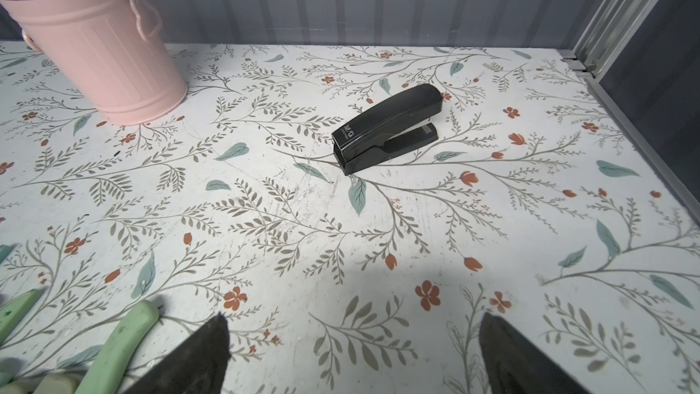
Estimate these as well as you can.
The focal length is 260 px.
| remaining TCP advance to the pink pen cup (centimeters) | 19.1 |
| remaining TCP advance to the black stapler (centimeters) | 15.5 |
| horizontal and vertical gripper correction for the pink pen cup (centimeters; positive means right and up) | [-23.7, +8.6] |
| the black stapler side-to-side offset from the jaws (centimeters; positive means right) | +2.1 |
